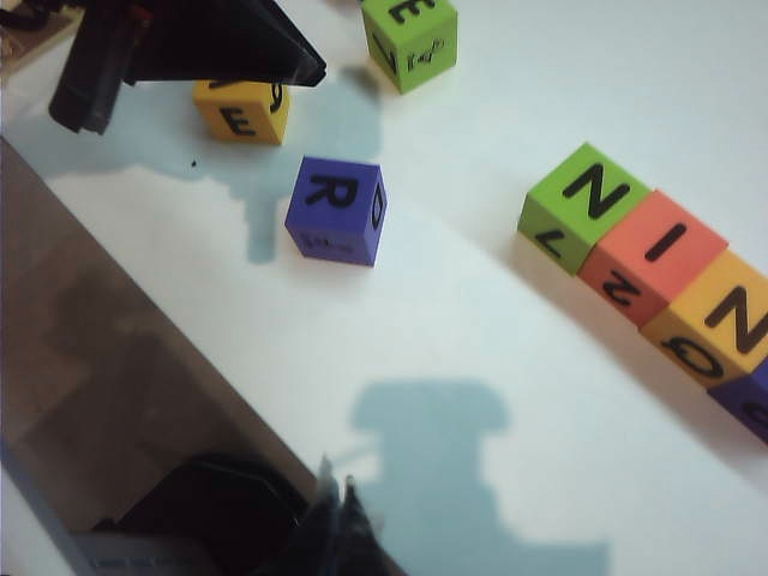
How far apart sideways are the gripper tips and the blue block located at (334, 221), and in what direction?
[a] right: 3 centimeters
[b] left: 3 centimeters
[b]
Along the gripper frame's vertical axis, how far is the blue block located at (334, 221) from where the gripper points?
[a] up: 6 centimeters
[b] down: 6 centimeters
[b]
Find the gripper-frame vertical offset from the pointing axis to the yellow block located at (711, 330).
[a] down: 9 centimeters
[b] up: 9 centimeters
[a]
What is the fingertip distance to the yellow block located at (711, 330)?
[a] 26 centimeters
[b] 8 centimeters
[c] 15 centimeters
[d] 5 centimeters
[a]
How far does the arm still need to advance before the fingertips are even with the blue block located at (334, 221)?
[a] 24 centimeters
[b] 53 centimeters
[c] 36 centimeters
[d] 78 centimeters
[a]
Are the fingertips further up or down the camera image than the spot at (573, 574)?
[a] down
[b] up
[b]
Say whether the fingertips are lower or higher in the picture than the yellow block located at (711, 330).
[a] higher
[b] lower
[b]
